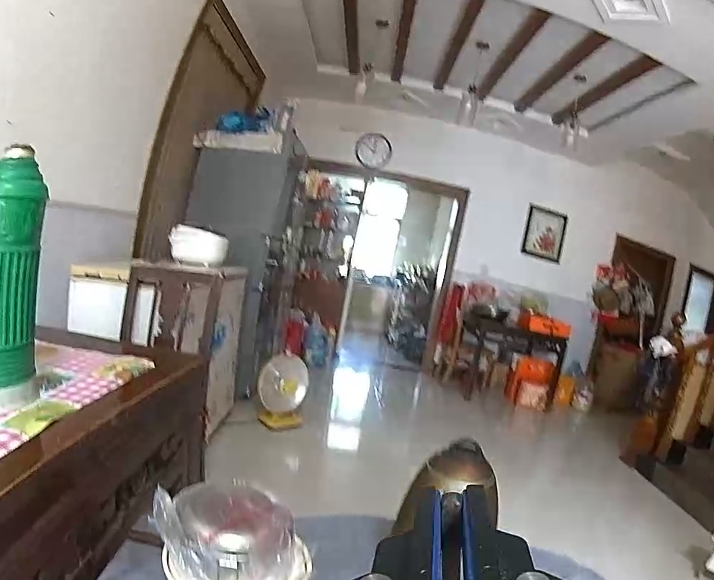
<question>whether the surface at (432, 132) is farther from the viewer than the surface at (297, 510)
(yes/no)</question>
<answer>Yes.</answer>
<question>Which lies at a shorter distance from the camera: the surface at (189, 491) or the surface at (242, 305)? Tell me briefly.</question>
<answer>The surface at (189, 491) is the nearer one.</answer>
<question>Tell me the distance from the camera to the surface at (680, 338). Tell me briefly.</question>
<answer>8.2 feet from the camera.</answer>
